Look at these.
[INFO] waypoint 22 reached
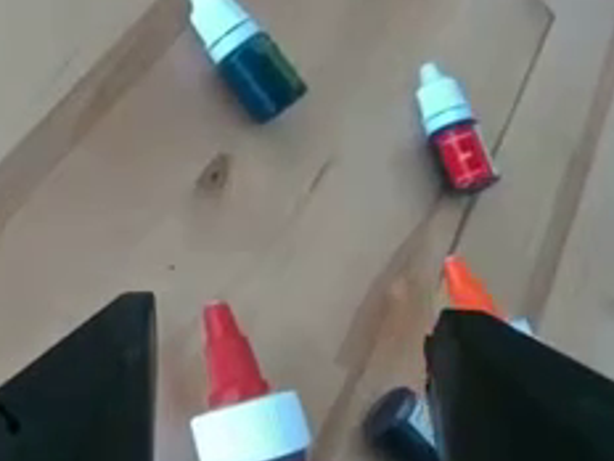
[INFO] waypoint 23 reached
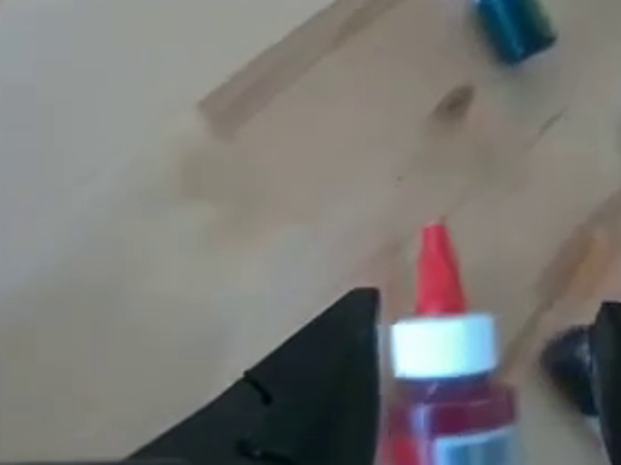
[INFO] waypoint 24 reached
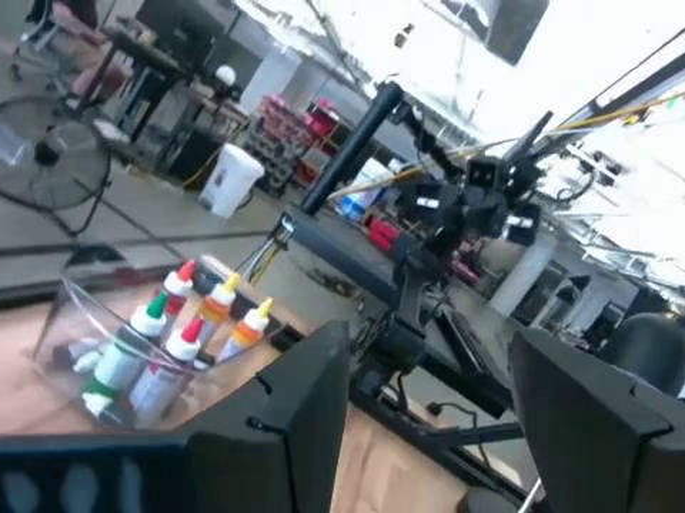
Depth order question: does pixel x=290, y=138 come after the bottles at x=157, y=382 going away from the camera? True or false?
true
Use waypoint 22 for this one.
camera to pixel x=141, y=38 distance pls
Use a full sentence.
Along the camera's viewing axis, pixel x=141, y=38 is 9.8 inches out.
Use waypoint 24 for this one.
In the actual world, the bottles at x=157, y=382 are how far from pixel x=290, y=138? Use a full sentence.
distance from the bottles at x=157, y=382 to pixel x=290, y=138 is roughly 159.4 inches
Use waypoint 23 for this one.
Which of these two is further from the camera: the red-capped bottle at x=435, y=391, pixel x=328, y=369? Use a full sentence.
For the red-capped bottle at x=435, y=391 versus pixel x=328, y=369, the deeper object is the red-capped bottle at x=435, y=391.
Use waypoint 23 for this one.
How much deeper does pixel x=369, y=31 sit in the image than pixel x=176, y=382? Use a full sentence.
Along the optical axis, pixel x=369, y=31 lies beyond pixel x=176, y=382 by 1.4 inches.
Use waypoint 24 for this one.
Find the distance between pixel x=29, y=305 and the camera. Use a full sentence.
Pixel x=29, y=305 lies at roughly 21.2 inches from the camera.
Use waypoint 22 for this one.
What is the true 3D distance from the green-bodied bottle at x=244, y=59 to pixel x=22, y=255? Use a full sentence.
Taking depth into account, the green-bodied bottle at x=244, y=59 and pixel x=22, y=255 are 3.6 inches apart.
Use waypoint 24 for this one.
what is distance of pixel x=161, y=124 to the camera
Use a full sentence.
Relative to the camera, pixel x=161, y=124 sits at a depth of 153.8 inches.
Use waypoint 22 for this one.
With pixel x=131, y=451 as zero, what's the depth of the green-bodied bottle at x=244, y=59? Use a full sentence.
The front-to-back separation from pixel x=131, y=451 back to the green-bodied bottle at x=244, y=59 is 6.6 inches.
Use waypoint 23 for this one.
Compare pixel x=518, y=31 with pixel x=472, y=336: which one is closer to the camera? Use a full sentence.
Checking pixel x=518, y=31 against pixel x=472, y=336, the one with less depth is pixel x=472, y=336.
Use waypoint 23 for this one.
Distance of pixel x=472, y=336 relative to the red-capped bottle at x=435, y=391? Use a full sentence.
The distance from the red-capped bottle at x=435, y=391 to pixel x=472, y=336 is 0.6 inches.
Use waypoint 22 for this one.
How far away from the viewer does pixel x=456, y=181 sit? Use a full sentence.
Measured from the camera, pixel x=456, y=181 is 11.7 inches away.
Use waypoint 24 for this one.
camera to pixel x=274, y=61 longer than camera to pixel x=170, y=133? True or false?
true
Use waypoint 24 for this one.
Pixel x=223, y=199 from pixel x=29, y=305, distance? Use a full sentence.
In the real scene, pixel x=223, y=199 and pixel x=29, y=305 are separated by 141.9 inches, point to point.
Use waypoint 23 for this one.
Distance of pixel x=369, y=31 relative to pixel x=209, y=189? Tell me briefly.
Straight-line distance, pixel x=209, y=189 to pixel x=369, y=31: 2.7 inches.
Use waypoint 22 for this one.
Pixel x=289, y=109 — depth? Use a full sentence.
The camera depth at pixel x=289, y=109 is 10.8 inches.
